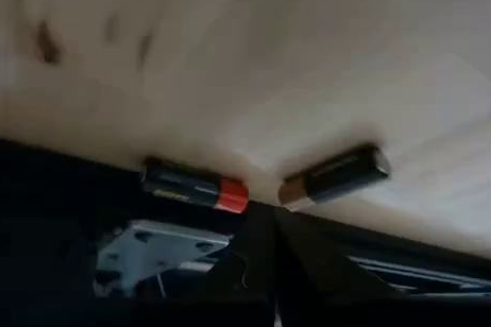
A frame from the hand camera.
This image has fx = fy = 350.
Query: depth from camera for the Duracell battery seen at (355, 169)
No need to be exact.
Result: 13 cm
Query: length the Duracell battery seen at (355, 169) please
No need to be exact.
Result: 5 cm
